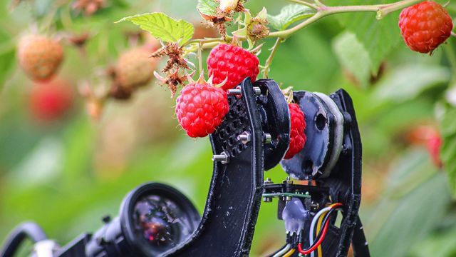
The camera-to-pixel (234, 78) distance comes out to 457 mm.
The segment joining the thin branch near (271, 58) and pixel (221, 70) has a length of 28 mm.
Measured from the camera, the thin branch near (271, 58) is 474 mm away.
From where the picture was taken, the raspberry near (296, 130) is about 463 mm away.
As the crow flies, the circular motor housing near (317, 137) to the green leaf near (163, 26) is 80 mm.
